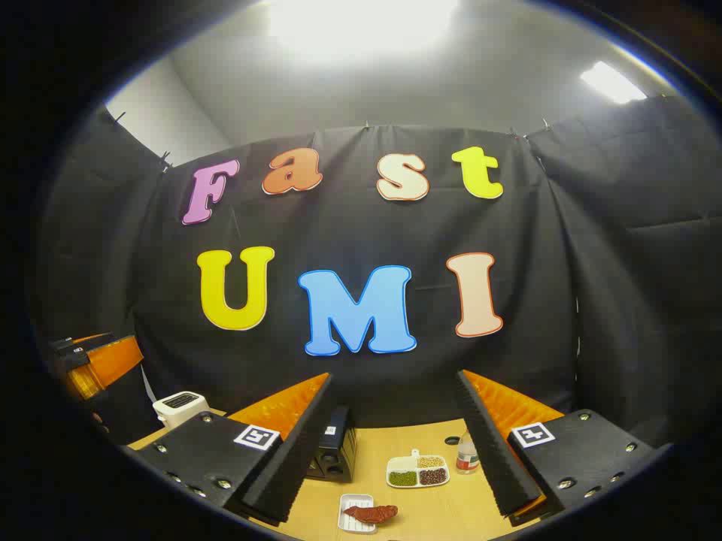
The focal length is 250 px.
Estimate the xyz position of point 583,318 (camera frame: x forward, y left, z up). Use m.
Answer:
(0.541, -0.746, -0.183)

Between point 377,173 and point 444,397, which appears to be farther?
point 377,173

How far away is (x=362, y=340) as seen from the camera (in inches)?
27.03

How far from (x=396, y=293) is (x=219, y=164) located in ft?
3.179

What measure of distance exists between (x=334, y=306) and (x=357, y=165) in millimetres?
561

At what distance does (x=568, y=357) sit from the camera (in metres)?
0.577

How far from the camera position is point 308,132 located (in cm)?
84.8

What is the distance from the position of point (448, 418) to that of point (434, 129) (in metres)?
1.268

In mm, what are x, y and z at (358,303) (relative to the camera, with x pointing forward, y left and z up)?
(707, 9, -109)

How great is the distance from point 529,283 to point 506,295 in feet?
0.336

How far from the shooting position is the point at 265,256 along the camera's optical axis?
2.446ft

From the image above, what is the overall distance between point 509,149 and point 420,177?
0.487 m

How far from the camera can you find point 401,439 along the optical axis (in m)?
0.564

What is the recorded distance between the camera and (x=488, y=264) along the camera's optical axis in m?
0.691

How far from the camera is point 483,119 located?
1029 millimetres

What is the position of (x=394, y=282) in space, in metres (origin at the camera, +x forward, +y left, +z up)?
(0.708, -0.098, -0.039)

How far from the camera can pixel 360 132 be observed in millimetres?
852

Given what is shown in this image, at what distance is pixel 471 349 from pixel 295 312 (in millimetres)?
555

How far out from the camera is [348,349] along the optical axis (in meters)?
0.686
